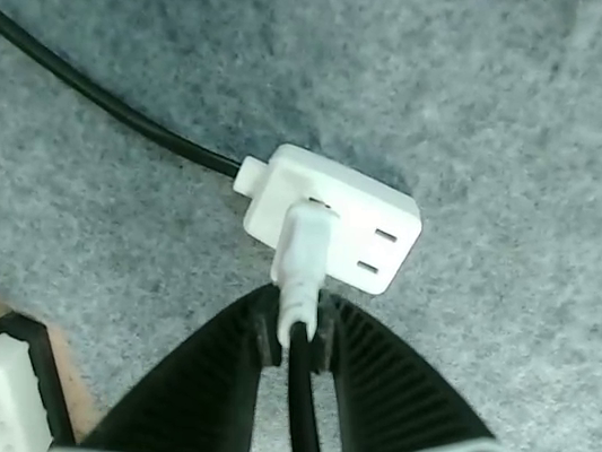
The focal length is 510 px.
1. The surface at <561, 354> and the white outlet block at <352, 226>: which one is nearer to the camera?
It looks like the white outlet block at <352, 226> is nearer.
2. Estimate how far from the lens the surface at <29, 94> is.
I'd estimate 5.3 inches.
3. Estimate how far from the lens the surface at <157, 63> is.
5.1 inches.
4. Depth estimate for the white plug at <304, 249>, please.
The white plug at <304, 249> sits about 4.8 inches away.
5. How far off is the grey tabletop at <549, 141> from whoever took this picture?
It's roughly 5.3 inches from the lens.
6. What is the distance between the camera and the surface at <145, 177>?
I'd say 5.7 inches.
